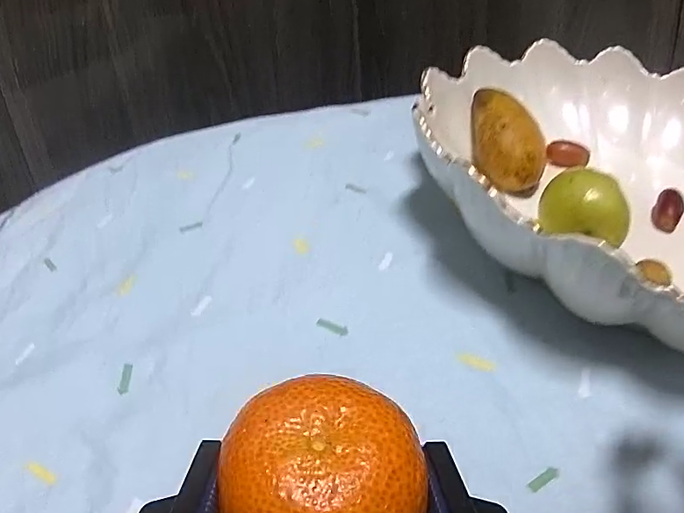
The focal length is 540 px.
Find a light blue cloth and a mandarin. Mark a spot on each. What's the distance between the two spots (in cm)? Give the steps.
Light blue cloth: at (198, 270), depth ≈ 28.2 cm
Mandarin: at (320, 472), depth ≈ 9.4 cm
Gap in the image plane ≈ 8.4 cm
Depth gap = 28.2 - 9.4 = 18.8 cm
Straight-line distance = √(gap in the image plane² + depth gap²) = √(8.4² + 18.8²) = 20.6 cm
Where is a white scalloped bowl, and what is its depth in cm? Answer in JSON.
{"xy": [652, 131], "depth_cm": 32.5}
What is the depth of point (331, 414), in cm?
10.1
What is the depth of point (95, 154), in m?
0.442
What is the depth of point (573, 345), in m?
0.228
